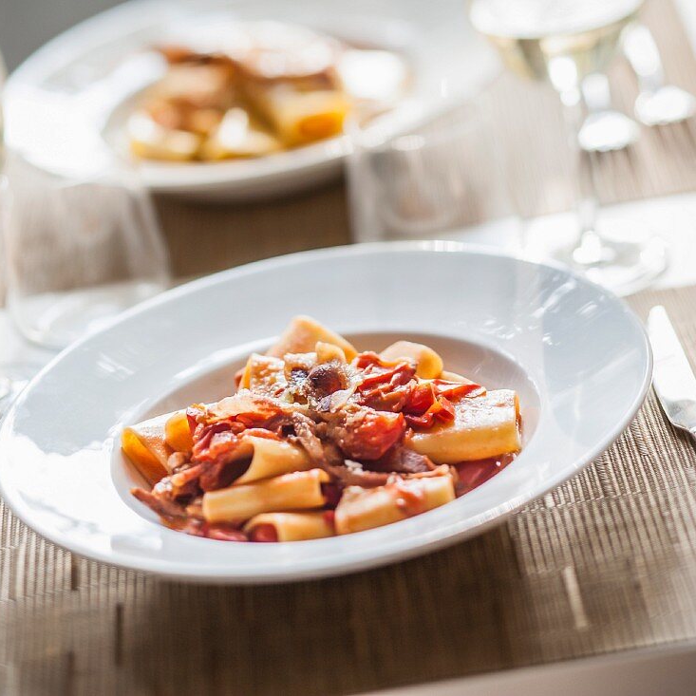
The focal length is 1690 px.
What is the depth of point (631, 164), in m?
0.96
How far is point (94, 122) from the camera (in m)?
1.09
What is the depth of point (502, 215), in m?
0.93
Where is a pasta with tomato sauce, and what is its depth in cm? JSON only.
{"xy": [322, 442], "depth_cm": 67.3}
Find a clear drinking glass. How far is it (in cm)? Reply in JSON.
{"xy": [77, 249], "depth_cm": 95.4}
